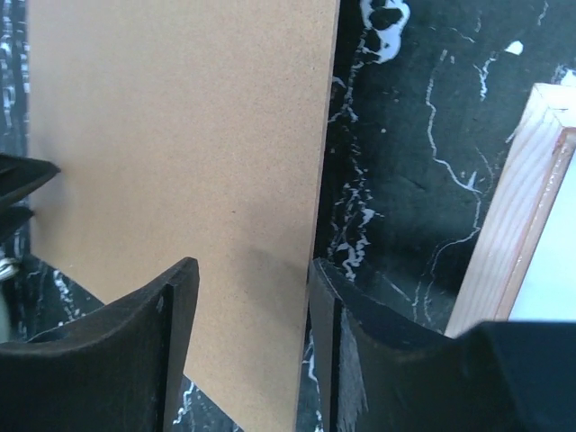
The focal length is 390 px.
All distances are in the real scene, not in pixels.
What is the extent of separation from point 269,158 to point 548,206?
0.123 metres

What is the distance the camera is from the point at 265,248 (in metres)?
0.209

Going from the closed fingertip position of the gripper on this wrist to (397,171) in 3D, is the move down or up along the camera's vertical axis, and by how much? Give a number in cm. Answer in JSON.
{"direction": "up", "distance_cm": 4.1}

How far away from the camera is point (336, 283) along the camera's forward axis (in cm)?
11.2

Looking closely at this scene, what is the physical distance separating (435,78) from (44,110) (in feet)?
1.234

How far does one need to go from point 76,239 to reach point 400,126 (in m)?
0.315

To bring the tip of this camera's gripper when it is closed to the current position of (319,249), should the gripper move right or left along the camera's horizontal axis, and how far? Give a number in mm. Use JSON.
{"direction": "right", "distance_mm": 32}

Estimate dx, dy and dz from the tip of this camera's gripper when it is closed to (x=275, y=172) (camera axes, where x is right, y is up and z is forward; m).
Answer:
(0.008, 0.041, 0.051)

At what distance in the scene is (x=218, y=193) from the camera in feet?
0.752

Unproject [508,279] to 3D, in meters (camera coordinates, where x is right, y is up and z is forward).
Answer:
(0.091, -0.026, 0.164)

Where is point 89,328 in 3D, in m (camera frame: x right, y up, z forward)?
(-0.040, -0.023, 0.077)

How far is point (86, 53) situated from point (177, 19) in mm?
130

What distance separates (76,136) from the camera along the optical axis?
34.4cm

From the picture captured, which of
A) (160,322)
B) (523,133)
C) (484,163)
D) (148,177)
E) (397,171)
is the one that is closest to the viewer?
(160,322)

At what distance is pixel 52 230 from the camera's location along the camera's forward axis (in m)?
0.397

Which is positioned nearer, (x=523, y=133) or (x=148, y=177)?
(x=523, y=133)

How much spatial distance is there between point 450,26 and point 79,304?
391 millimetres

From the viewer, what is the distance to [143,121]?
0.902 ft

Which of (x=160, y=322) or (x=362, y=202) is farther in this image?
(x=362, y=202)

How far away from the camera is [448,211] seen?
18.6cm

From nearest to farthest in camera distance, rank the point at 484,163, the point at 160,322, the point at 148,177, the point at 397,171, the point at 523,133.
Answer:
the point at 160,322 → the point at 523,133 → the point at 484,163 → the point at 397,171 → the point at 148,177

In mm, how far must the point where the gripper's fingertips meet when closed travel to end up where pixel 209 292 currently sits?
104

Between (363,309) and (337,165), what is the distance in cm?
13.4

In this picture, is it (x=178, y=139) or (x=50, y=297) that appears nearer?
(x=178, y=139)

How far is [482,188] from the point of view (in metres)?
0.178

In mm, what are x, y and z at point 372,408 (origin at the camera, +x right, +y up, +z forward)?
(13, -30, 62)

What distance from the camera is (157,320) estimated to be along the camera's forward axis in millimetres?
94
